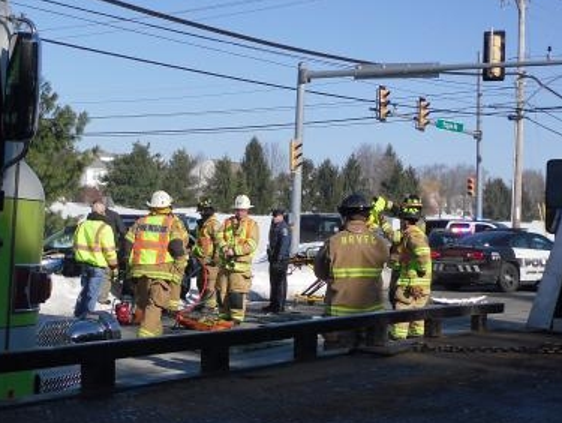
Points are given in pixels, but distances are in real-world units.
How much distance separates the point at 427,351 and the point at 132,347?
2.56m

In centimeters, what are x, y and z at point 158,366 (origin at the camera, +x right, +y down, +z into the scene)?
(-127, 160, 1086)

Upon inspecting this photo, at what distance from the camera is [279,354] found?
1137 centimetres

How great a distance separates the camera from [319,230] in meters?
33.5

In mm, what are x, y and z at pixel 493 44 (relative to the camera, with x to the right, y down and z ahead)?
(5288, -4185, 26720)

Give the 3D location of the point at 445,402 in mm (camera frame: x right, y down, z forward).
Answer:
(786, 917, 5217)

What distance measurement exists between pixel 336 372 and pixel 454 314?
2.19 meters

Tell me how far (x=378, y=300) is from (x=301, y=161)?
17.0 metres

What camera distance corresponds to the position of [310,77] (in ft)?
89.2

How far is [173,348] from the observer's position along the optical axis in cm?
518

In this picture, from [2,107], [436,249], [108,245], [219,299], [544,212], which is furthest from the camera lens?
[436,249]

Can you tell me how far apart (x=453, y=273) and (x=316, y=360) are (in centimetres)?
1916

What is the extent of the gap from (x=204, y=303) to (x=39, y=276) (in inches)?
466

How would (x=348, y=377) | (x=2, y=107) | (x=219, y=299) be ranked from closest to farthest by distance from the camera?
(x=2, y=107), (x=348, y=377), (x=219, y=299)

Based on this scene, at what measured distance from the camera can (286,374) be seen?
19.3 ft

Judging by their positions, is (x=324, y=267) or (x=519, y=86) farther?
(x=519, y=86)

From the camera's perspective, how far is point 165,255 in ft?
36.2

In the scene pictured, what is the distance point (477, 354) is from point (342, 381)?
4.88ft

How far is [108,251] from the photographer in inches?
479

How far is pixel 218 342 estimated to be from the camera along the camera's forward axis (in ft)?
18.6

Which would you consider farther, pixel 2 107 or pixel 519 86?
pixel 519 86

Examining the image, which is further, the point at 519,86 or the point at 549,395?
the point at 519,86

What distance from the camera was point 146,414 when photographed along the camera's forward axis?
4.56 meters
